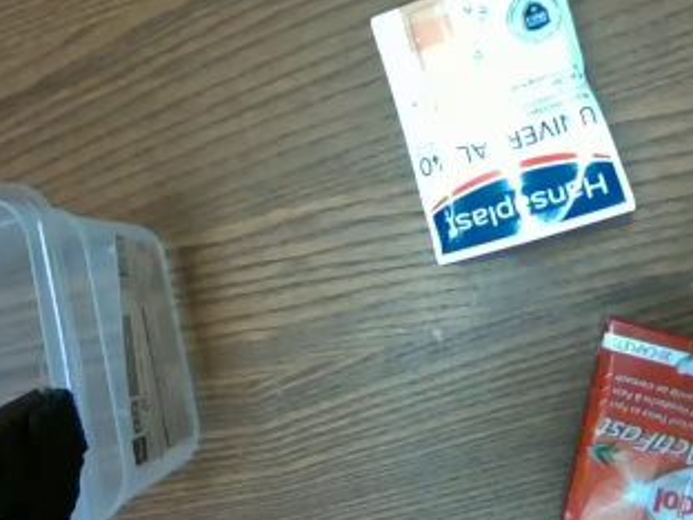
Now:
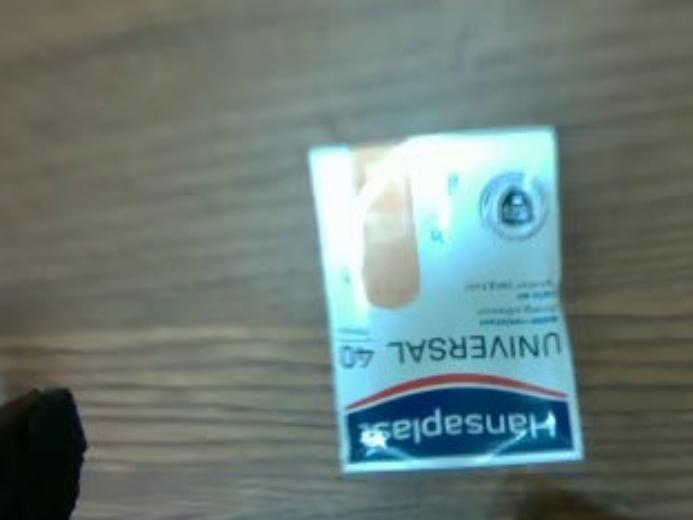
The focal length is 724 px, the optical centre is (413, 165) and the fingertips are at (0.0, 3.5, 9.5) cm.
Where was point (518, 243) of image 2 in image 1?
[543, 42]
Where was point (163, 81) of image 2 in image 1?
[250, 16]
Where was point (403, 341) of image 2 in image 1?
[467, 144]
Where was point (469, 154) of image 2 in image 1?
out of view
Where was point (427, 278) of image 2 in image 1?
[476, 89]
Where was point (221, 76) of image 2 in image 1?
[294, 3]
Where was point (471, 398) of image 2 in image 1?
[533, 178]
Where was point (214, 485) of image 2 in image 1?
[339, 334]
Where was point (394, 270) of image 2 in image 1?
[449, 89]
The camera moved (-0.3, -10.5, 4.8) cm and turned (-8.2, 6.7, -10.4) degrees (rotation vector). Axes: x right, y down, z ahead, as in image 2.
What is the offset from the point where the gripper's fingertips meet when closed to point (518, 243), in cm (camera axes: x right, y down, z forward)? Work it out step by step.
In image 1: (543, 42)
Lens distortion: small
Corrected for the turn = (543, 42) rotated by (8.2, -6.7, 10.4) degrees = (490, -46)
Shift in y = -46 - 243 = -289 px
Pixels from centre = -46 - 165 = -211 px
Depth = (focal length * move down - pixels from centre * move ahead) / shift = (724 * (-10.5) - (-211) * 4.8) / (-289) = (-7602 - (-1012.8)) / (-289) = -6589.2 / (-289) = 22.8 cm
Right of the camera = (x - centre x) * depth / focal length = (518 - 413) * 22.8 / 724 = 3.3 cm
Down from the camera = (y - centre y) * depth / focal length = (243 - 165) * 22.8 / 724 = 2.5 cm
From the fingertips = (right, down, depth) - fingertips = (3.3, 2.5, 22.8) - (0.0, 3.5, 9.5) = (3.3, -1.0, 13.3) cm
Between the fingers? no
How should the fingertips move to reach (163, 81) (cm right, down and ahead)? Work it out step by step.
In image 1: (250, 16)
Lens distortion: small
Corrected for the turn = (250, 16) rotated by (8.2, -6.7, 10.4) degrees = (191, -140)
Shift in y = -140 - 81 = -221 px
Pixels from centre = -140 - 165 = -305 px
Depth = (focal length * move down - pixels from centre * move ahead) / shift = (724 * (-10.5) - (-305) * 4.8) / (-221) = (-7602 - (-1464)) / (-221) = -6138 / (-221) = 27.8 cm
Right of the camera = (x - centre x) * depth / focal length = (163 - 413) * 27.8 / 724 = -9.6 cm
Down from the camera = (y - centre y) * depth / focal length = (81 - 165) * 27.8 / 724 = -3.2 cm
From the fingertips = (right, down, depth) - fingertips = (-9.6, -3.2, 27.8) - (0.0, 3.5, 9.5) = (-9.6, -6.7, 18.3) cm
Between the fingers? no
